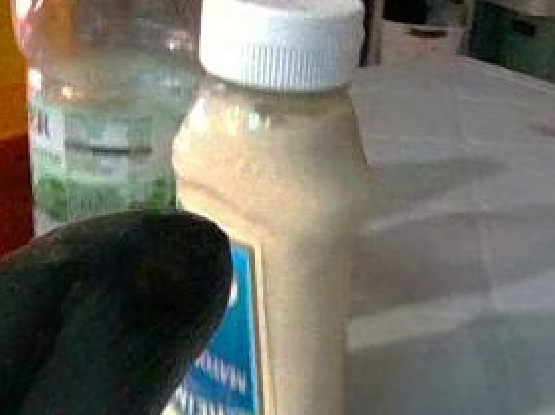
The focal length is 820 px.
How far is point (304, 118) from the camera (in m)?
0.191
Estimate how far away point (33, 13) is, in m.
0.235
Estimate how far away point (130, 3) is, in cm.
22.9
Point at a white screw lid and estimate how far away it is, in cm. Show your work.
Position in the image: (274, 33)
Opposite edges: (202, 27), (361, 40)
Apparent size = sqrt((361 - 202)**2 + (40 - 27)**2) = 160 px
True size ~ 3.7 cm
Distance = focal length * true size / apparent size = 820 * 3.7 / 160 = 19.0 cm
